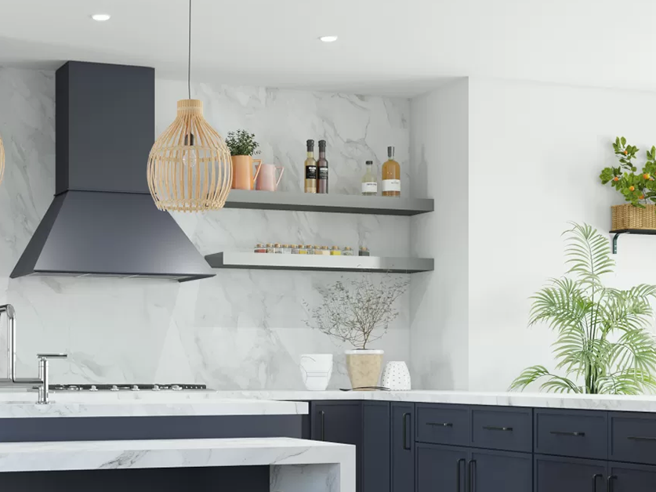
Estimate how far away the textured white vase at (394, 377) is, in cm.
632.4
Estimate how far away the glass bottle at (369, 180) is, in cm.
671.1
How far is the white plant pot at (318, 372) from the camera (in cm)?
625.4
